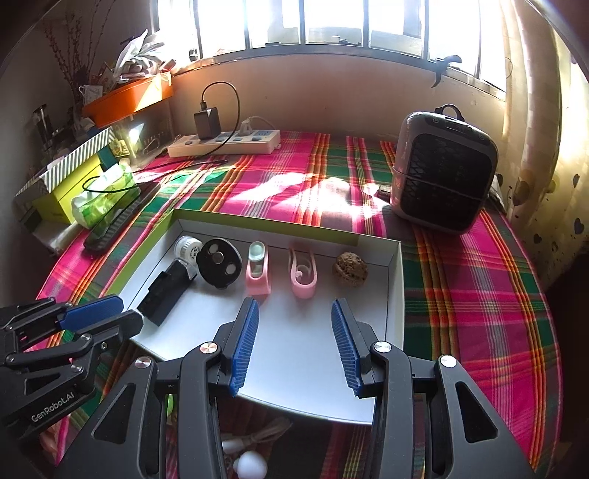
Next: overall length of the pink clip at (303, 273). I'd say 4.1 centimeters.
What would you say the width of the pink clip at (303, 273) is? About 2.2 centimeters across.
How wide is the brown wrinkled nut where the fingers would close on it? Best guess: 3.0 centimeters.
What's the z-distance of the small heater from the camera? It's roughly 18.2 centimeters from the lens.
